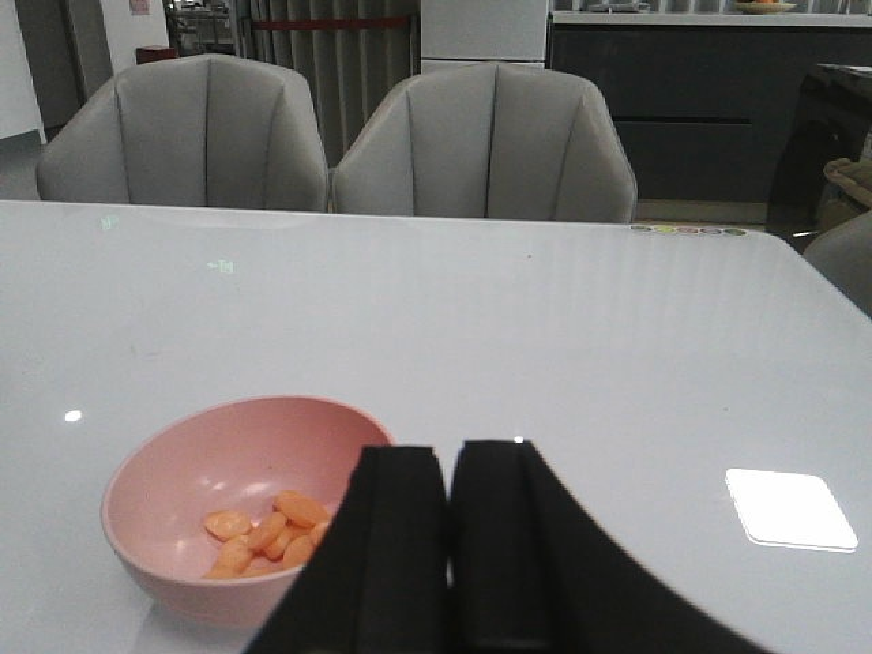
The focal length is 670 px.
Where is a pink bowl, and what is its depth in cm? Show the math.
Pixel: (237, 453)
Edge pixels: (154, 598), (296, 397)
Apparent size = √((296 − 154)² + (598 − 397)²) = 246 px
Real size ≈ 12.6 cm
Distance from the camera = focal length × real size / apparent size = 670 × 12.6 / 246 = 34.3 cm
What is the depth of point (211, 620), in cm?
28.2
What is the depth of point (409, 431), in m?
0.449
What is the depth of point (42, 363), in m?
0.532
